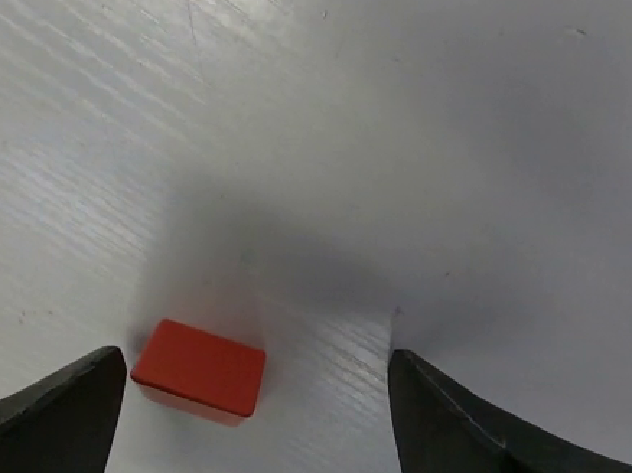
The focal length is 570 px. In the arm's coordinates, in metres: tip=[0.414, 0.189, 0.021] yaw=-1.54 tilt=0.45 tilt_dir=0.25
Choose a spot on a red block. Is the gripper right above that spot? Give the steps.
Red block: at (194, 371)
Where the gripper would land: (253, 361)
Error right in the image ≈ -0.013 m
Error up in the image ≈ 0.002 m
Image right, in the arm's axes = (cos(yaw), sin(yaw)) = (cos(-1.54), sin(-1.54)) = (0.031, -1.000)
Image up, in the arm's axes = (-sin(yaw), cos(yaw)) = (1.000, 0.031)
Move = error right · image right + error up · image up = -0.013 · (0.031, -1.000) + 0.002 · (1.000, 0.031) = (0.002, 0.013) m
Target = tip + move = (0.414, 0.189) + (0.002, 0.013) = (0.416, 0.202) m
Length of the move = √(0.002² + 0.013²) = 0.013 m
Lined up (within 0.02 m)? 0.013 < 0.02, so yes
